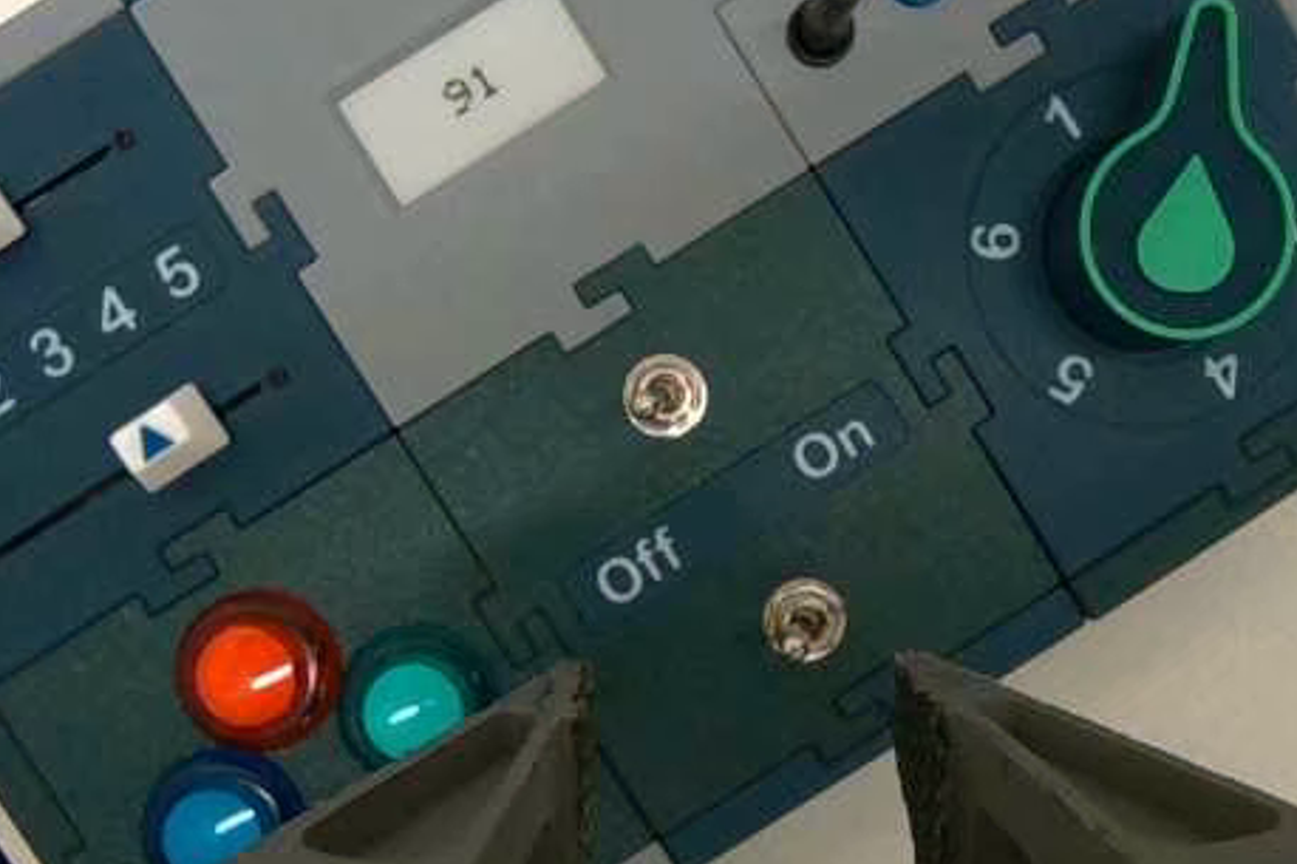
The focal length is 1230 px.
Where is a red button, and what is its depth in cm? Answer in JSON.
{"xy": [253, 667], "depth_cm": 24.4}
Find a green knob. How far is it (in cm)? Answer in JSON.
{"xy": [1182, 205], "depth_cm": 23.2}
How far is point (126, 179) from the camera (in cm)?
24.6
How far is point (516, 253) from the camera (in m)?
0.250
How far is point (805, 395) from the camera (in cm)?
25.2
